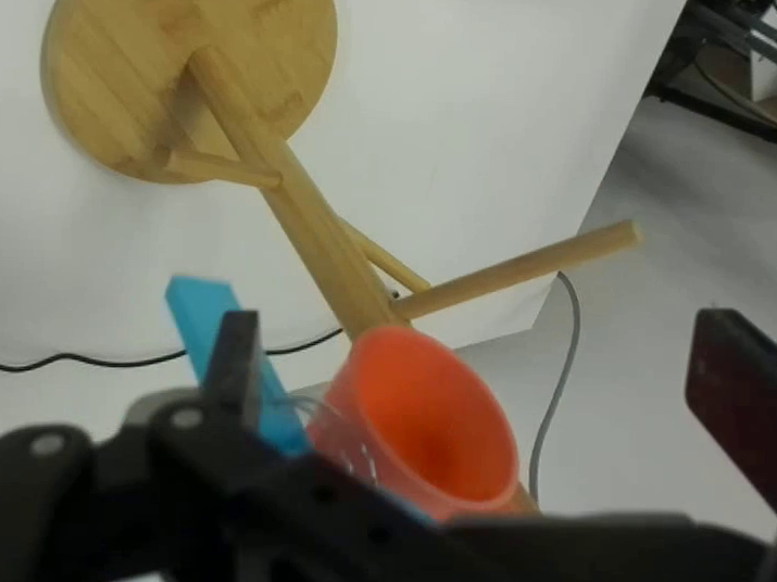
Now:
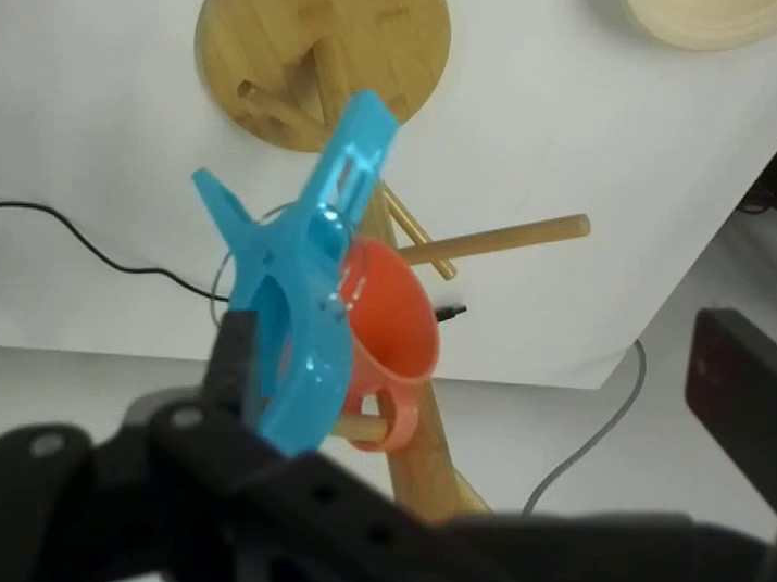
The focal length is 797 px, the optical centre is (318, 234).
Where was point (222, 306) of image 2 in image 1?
[142, 370]
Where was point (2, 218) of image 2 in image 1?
out of view
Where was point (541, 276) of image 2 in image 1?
[464, 236]
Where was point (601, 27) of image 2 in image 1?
out of view
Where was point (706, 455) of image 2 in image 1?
[641, 356]
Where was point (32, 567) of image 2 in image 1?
on the gripper
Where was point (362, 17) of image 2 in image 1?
[237, 16]
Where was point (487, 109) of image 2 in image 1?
[384, 82]
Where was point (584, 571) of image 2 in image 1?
on the gripper
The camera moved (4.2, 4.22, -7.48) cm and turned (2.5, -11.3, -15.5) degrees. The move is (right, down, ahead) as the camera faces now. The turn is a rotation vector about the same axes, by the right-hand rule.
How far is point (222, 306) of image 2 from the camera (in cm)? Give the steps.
Match in image 1: (142, 370)
Lens distortion: small
With the camera's turn undone = (142, 370) rotated by (-2.5, 11.3, 15.5) degrees = (266, 371)
Parallax in y = 371 - 306 = 65 px
Pixels from centre = 371 - 234 = 137 px
Depth = (focal length * move down - pixels from centre * move ahead) / parallax = (797 * 4.22 - 137 * (-7.48)) / 65 = (3363.34 - (-1024.76)) / 65 = 4388.1 / 65 = 67.5 cm
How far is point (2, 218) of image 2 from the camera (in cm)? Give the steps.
Match in image 1: out of view, so can't triangulate
Depth ~ 58.5 cm
